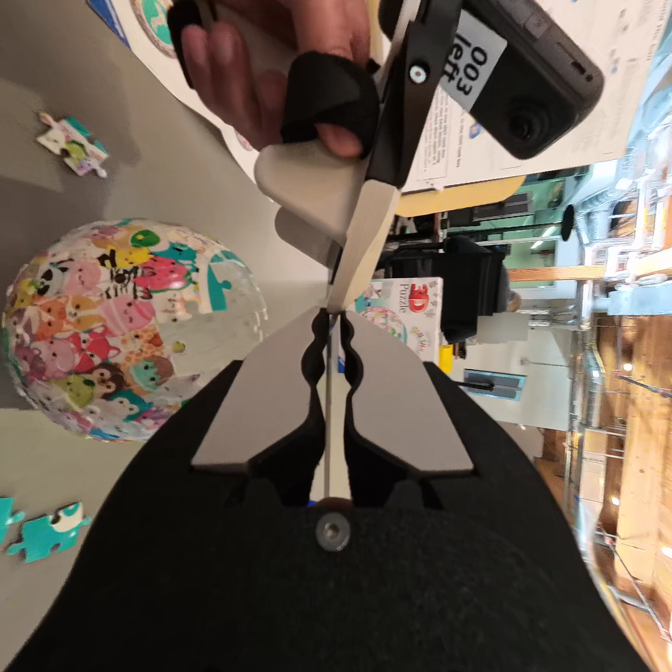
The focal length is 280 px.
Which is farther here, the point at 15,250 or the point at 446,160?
the point at 446,160

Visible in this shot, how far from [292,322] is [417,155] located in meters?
0.418

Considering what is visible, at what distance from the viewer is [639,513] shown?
385.2cm

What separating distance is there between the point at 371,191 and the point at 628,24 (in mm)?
622

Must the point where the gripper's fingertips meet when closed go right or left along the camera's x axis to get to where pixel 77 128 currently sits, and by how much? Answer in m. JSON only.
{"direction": "left", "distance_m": 0.167}

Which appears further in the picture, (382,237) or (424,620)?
(382,237)

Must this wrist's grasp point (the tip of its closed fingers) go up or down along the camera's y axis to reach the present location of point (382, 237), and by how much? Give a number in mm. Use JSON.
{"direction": "up", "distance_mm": 30}

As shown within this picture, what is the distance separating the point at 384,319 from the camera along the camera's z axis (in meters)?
0.537

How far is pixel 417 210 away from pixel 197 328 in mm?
424

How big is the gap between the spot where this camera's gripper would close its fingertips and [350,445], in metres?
0.080

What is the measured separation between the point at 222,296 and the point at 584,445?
6.108 meters

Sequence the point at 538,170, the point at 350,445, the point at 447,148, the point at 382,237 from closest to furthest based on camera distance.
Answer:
the point at 350,445
the point at 382,237
the point at 447,148
the point at 538,170

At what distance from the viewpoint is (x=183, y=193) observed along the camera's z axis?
10.03 inches

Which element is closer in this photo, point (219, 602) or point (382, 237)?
point (219, 602)

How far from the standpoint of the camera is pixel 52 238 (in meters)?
0.177

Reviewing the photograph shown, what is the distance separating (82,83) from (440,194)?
1.387 ft

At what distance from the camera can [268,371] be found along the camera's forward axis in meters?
0.089

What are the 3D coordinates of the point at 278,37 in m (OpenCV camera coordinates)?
(-0.027, -0.139, 0.131)

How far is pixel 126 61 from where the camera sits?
20.9cm

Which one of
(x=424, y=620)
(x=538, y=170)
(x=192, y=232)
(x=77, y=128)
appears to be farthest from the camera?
(x=538, y=170)

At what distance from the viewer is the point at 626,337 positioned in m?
4.355

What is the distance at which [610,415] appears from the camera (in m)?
4.512

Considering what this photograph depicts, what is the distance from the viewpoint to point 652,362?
3.812 m

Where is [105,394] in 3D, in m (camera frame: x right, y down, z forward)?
(-0.096, 0.024, 0.117)

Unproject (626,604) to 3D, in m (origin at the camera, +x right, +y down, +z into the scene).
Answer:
(3.986, 3.683, 3.871)

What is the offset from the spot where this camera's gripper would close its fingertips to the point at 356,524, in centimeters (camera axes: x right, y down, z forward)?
(0.4, 4.4, -9.3)

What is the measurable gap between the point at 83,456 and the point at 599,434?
6.147 m
